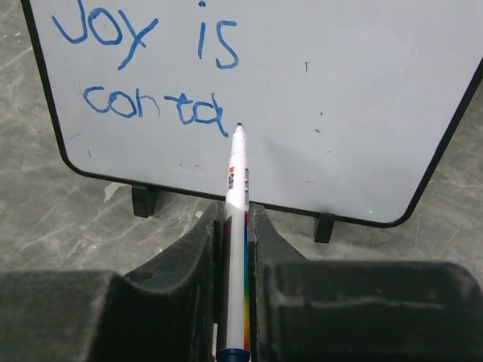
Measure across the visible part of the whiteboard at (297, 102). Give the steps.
True span ≈ 29.9 cm
Edges: (48, 102), (467, 102)
Apparent span = 467 - 48 = 419 px
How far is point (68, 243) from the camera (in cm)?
30.9
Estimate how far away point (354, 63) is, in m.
0.223
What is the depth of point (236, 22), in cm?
21.7
